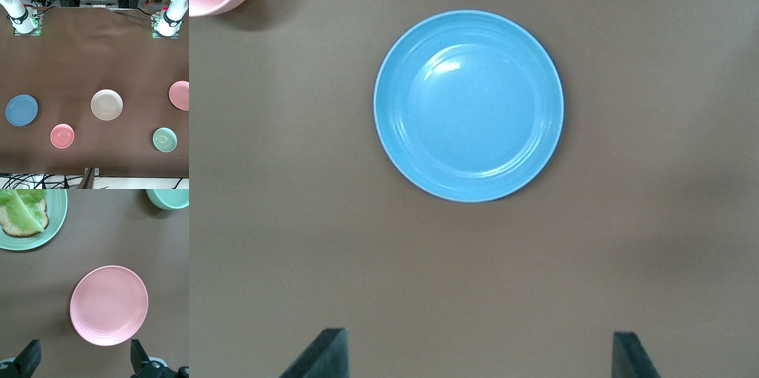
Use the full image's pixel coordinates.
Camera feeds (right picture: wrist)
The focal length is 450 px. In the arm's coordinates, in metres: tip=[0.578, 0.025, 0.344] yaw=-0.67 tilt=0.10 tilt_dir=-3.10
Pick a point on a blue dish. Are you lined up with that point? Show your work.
Blue dish: at (471, 107)
Where the gripper would land: (523, 180)
Gap right in the picture ≈ -0.056 m
Gap up in the picture ≈ 0.078 m
Picture right, in the arm's axes = (cos(yaw), sin(yaw)) = (cos(-0.67), sin(-0.67)) = (0.784, -0.621)
Picture up, in the arm's axes = (-sin(yaw), cos(yaw)) = (0.621, 0.784)
Move = gap right × picture right + gap up × picture up = -0.056 × (0.784, -0.621) + 0.078 × (0.621, 0.784) = (0.005, 0.096) m
New position = tip + move = (0.578, 0.025) + (0.005, 0.096) = (0.583, 0.121) m
Length of the move = √(0.005² + 0.096²) = 0.096 m
Lined up (within 0.02 m)? 0.096 ≥ 0.02, so no
